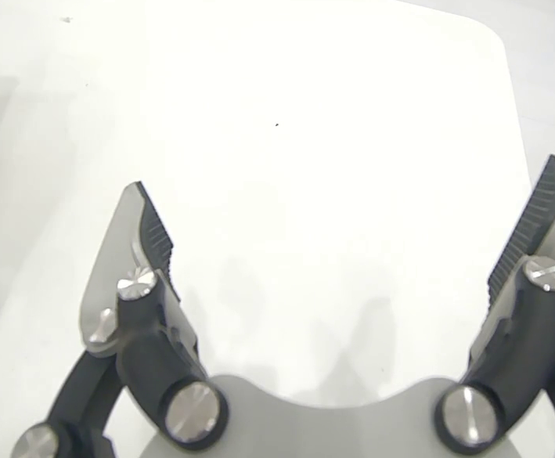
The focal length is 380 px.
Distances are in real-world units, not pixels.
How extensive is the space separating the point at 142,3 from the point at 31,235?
0.28 m

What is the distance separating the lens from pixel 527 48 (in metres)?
1.48

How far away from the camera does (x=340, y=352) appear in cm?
24.0

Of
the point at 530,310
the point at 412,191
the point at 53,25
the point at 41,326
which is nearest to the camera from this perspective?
the point at 530,310

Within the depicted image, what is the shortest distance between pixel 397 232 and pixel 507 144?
6.17 inches

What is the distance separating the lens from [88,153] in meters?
0.30

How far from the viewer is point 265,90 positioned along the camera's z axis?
336 mm

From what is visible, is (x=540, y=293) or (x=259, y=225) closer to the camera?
(x=540, y=293)

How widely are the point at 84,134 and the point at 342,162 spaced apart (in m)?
0.21

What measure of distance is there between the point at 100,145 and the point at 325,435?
0.30m

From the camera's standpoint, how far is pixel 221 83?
337mm

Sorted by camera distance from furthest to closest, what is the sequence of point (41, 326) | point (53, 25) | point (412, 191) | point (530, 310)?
point (53, 25)
point (412, 191)
point (41, 326)
point (530, 310)

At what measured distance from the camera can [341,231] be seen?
276 mm

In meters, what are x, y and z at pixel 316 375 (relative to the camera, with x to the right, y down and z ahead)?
(0.025, 0.084, 0.234)

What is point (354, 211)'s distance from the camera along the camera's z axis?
0.28 m

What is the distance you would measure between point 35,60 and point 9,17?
0.08 metres

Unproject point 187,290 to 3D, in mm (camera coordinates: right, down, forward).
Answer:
(-54, 37, 254)

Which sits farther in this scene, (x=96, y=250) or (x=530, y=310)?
(x=96, y=250)

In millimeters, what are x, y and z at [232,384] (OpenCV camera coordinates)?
(-7, 26, 70)

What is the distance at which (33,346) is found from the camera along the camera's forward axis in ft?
0.77

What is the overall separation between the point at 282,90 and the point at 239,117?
0.05m

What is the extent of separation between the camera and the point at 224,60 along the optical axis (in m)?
0.35

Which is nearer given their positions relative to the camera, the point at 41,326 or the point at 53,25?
the point at 41,326
